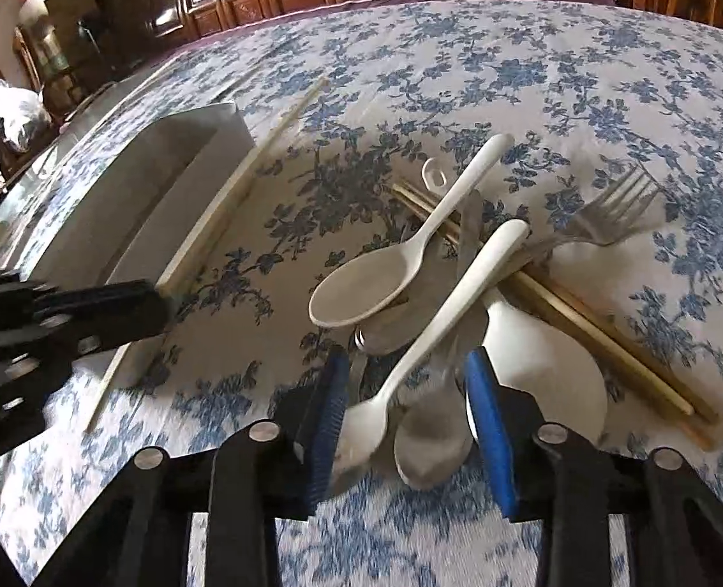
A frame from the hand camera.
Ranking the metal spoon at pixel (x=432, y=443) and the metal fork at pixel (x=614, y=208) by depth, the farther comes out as the metal fork.
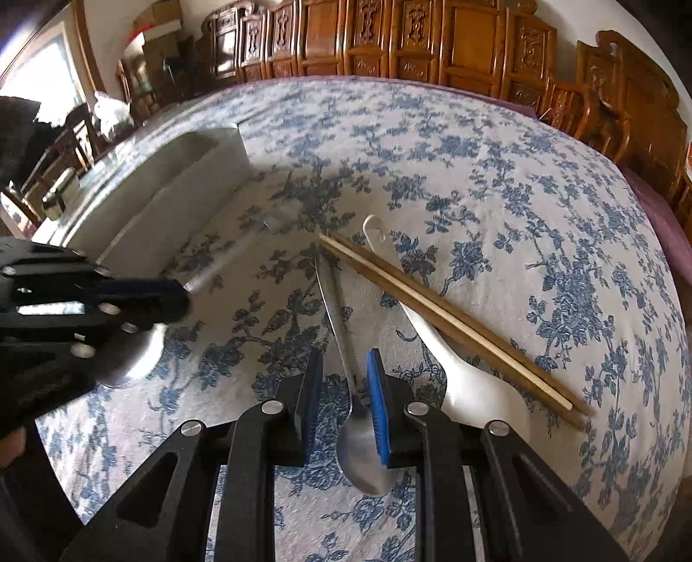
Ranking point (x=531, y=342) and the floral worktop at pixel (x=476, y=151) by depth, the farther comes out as the floral worktop at pixel (x=476, y=151).
